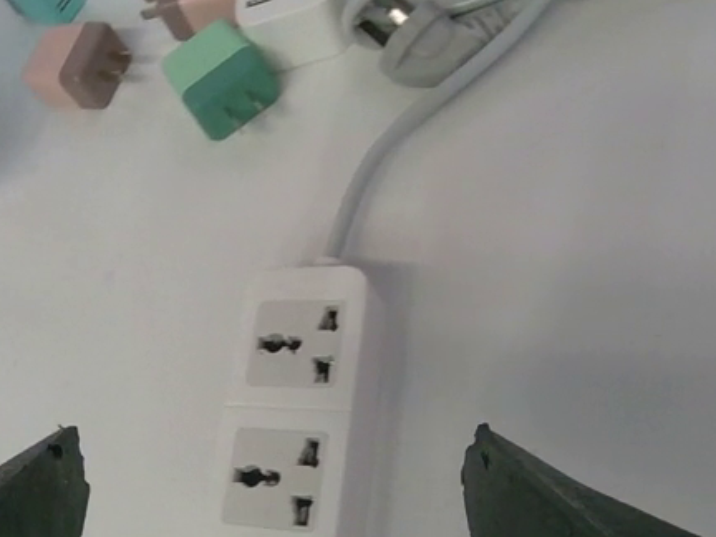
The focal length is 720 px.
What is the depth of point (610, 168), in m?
0.27
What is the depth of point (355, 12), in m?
0.31
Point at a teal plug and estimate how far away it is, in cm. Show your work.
Pixel: (221, 75)
Edge pixels: (192, 36), (251, 118)
Size in pixels = sqrt((251 - 192)**2 + (118 - 36)**2) = 101 px
True size ~ 4.9 cm
Distance = focal length * true size / size in pixels = 720 * 4.9 / 101 = 34.9 cm
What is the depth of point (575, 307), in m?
0.26
